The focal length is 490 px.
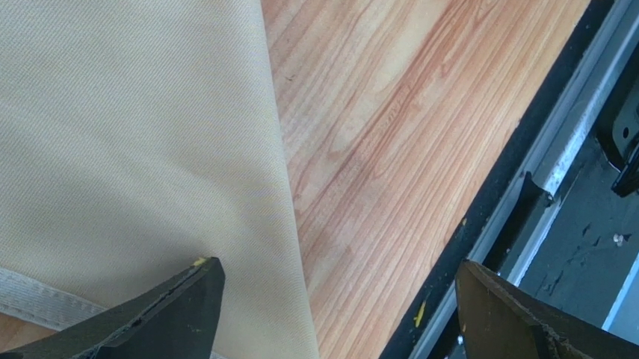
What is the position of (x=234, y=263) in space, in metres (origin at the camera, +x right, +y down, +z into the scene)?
(-0.028, 0.028, 0.159)

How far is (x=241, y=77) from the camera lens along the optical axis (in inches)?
6.00

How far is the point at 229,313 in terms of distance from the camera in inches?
6.31

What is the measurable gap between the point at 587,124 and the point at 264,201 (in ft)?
0.629

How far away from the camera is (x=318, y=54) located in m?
0.166

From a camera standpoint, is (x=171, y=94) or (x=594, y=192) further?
(x=594, y=192)

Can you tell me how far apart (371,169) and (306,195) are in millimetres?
29

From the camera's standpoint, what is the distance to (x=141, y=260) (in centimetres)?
14.3

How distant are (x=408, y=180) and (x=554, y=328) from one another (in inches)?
4.38

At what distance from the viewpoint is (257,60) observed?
15.4cm

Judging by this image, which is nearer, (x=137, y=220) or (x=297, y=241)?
(x=137, y=220)

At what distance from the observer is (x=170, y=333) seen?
105mm

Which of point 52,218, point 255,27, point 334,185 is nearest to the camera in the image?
point 52,218

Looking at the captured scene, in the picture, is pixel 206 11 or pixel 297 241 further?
pixel 297 241

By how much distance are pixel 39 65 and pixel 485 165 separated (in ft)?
0.572

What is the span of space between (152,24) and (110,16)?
0.034 ft

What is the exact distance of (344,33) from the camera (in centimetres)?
17.0

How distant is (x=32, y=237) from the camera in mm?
127

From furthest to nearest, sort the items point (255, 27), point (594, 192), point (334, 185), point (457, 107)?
point (594, 192) > point (457, 107) > point (334, 185) > point (255, 27)

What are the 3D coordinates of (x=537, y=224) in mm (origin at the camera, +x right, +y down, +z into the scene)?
(113, 23, 245)

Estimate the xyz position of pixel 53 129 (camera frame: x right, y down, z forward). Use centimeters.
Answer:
(-6.8, -1.3, 12.7)

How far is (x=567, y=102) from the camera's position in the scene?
0.256m

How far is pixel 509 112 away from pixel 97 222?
177 mm
